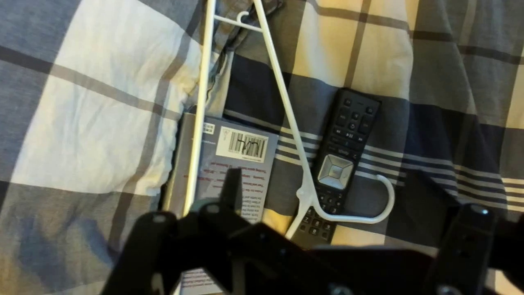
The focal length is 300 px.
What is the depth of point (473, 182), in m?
0.348
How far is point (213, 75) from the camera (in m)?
0.296
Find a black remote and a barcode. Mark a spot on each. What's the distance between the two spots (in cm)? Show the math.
Black remote: pixel (346, 135), depth ≈ 33.2 cm
Barcode: pixel (246, 151), depth ≈ 30.9 cm
Difference in the image plane ≈ 11.1 cm
Depth difference = 33.2 - 30.9 = 2.3 cm
Straight-line distance = √(difference in the image plane² + depth difference²) = √(11.1² + 2.3²) = 11.3 cm
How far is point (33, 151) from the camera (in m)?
0.188
